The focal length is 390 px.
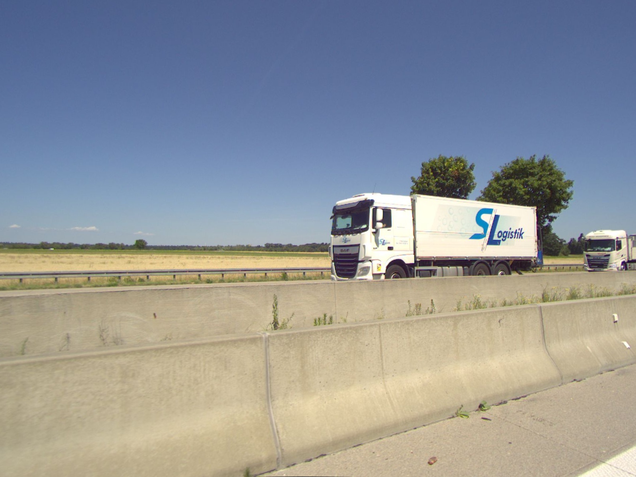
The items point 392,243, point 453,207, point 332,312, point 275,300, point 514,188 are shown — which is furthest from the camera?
point 514,188

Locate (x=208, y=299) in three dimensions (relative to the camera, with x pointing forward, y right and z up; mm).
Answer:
(4816, -1365, -722)

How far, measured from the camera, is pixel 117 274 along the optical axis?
22.1 m

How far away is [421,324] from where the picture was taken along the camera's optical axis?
11.9 feet

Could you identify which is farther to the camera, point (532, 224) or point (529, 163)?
point (529, 163)

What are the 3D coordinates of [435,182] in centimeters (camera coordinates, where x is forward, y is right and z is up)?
(3454, 1028, 470)

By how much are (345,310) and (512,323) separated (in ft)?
7.53

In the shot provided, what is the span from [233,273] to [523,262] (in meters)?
16.8

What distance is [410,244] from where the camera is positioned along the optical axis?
14.7 meters

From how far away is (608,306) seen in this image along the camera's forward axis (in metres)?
5.59

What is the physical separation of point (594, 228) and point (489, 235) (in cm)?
2536

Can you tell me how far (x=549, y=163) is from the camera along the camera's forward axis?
41229mm

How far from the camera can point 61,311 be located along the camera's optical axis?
3.97m

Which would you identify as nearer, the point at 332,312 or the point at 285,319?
the point at 285,319

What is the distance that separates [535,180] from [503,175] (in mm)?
3628

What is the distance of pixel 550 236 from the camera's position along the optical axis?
19.7 metres

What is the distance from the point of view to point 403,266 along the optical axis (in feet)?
47.6

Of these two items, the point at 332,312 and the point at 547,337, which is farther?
the point at 332,312

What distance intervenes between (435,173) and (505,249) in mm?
17723

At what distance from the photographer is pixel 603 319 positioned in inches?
213

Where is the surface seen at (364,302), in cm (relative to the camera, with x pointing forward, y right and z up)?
(609, 71, -95)

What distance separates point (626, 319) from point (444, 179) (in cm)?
3002

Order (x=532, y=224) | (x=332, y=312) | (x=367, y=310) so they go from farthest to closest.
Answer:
(x=532, y=224)
(x=367, y=310)
(x=332, y=312)
